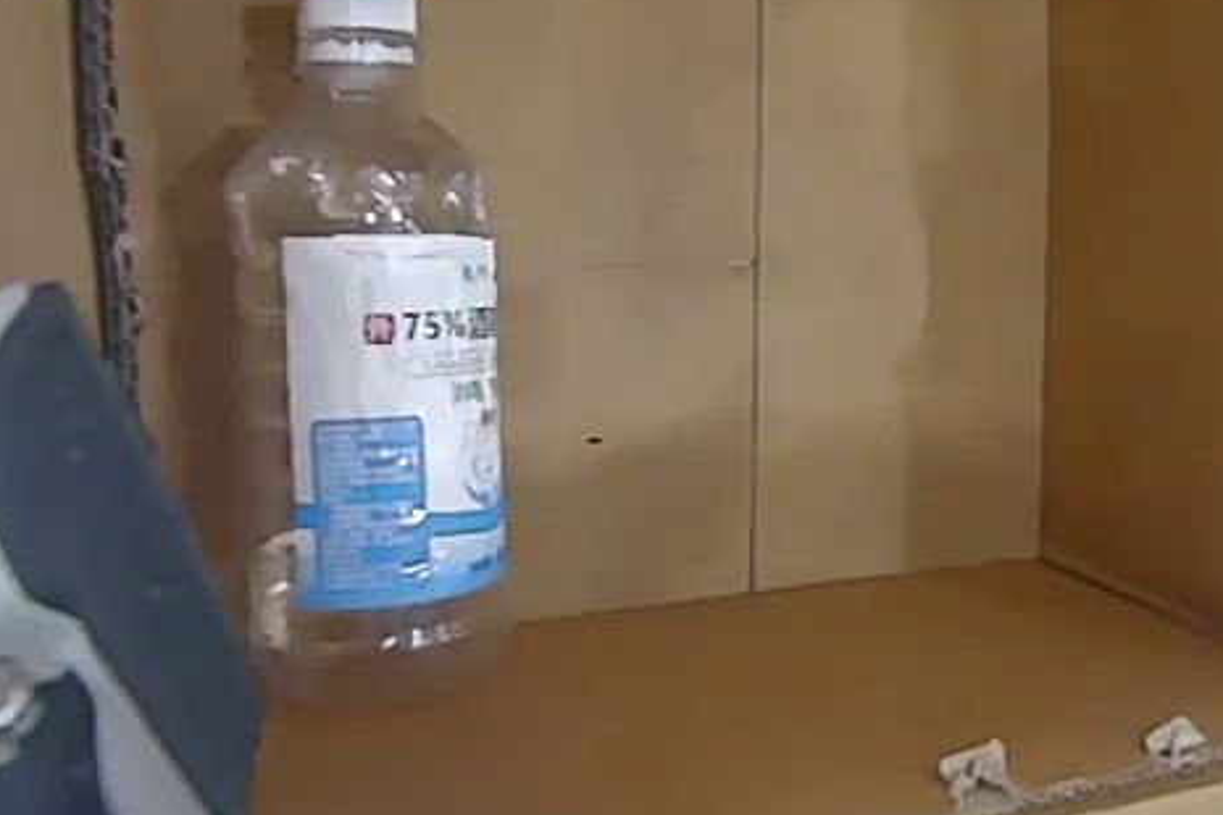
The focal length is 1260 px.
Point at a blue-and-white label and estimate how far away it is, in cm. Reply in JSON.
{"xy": [387, 314], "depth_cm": 29.8}
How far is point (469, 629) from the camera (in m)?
0.320
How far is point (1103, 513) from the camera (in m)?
0.424
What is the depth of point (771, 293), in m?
0.402
